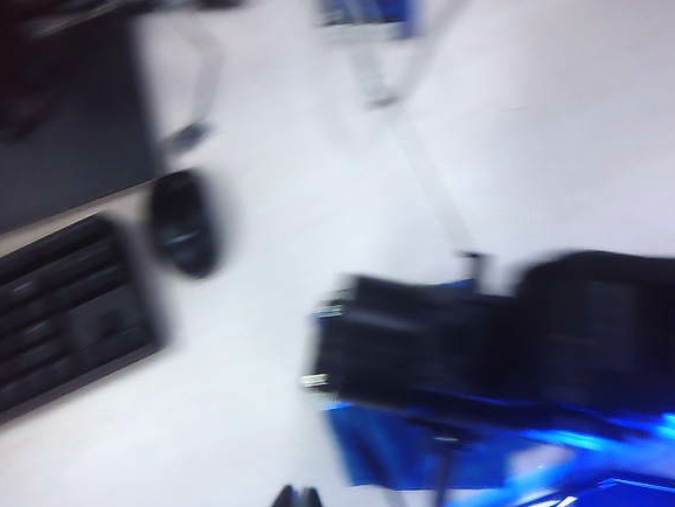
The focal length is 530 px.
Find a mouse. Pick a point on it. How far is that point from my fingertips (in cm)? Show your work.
Where the fingertips would meet: at (299, 494), depth ≈ 9.5 cm
Mouse: at (186, 221), depth ≈ 47.3 cm
Ahead = object depth − fingertip depth = 47.3 − 9.5 = 37.8 cm
Right of the fingertips ≈ -13.7 cm
Down from the fingertips ≈ -9.2 cm
Total distance = √(ahead² + right² + down²) = √(37.8² + (-13.7)² + (-9.2)²) = 41.2 cm
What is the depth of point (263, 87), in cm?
54.5
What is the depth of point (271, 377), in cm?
45.7
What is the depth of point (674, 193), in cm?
46.1
